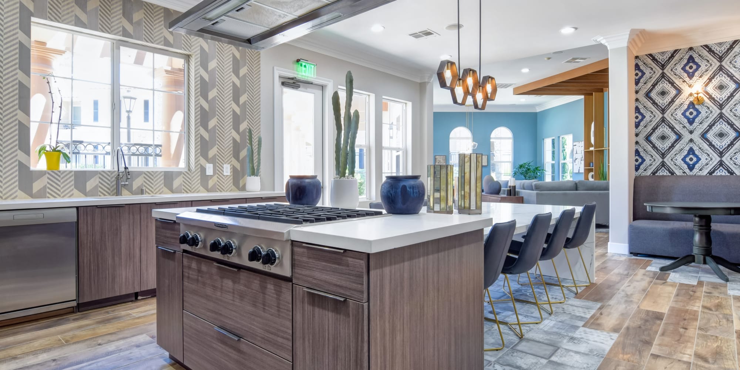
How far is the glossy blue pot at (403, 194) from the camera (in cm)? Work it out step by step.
Opposite edges: (380, 194), (425, 194)
True size: about 19.9 cm
Size in the image = 425 - 380 = 45 px
Focal length: about 410 px
Depth = focal length * true size / size in the image = 410 * 19.9 / 45 = 181.3 cm
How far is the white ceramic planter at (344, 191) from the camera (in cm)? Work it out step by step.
Opposite edges: (344, 178), (344, 208)
True size: about 15.7 cm
Size in the image = 208 - 178 = 30 px
Depth = focal length * true size / size in the image = 410 * 15.7 / 30 = 214.6 cm
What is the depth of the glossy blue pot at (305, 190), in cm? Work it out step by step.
Opposite edges: (285, 189), (322, 189)
True size: about 19.7 cm
Size in the image = 322 - 285 = 37 px
Depth = focal length * true size / size in the image = 410 * 19.7 / 37 = 218.3 cm
